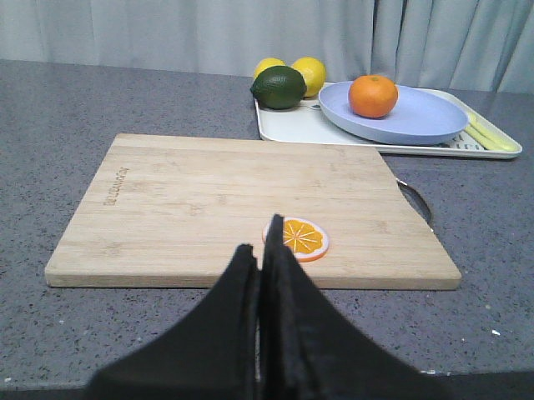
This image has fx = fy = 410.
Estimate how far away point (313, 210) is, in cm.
40.1
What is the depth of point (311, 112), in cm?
66.8
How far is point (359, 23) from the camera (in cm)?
77.1
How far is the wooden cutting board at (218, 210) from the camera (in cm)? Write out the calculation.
True size: about 32.4 cm
Edge pixels: (76, 210), (416, 212)
Apparent size = sqrt((416 - 76)^2 + (212 - 210)^2) = 340 px
Depth = focal length * true size / apparent size = 410 * 32.4 / 340 = 39.1 cm
